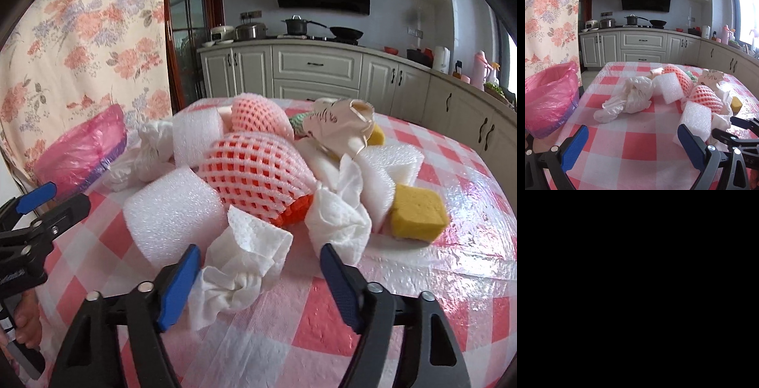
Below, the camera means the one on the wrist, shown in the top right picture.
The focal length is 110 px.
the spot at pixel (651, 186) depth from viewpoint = 11.3 centimetres.
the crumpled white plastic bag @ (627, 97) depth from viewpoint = 21.4 centimetres.
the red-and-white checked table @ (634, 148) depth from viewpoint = 16.6 centimetres.
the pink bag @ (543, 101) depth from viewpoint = 14.0 centimetres.
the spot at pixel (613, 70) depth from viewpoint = 42.0 centimetres.
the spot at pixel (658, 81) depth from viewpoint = 21.6 centimetres.
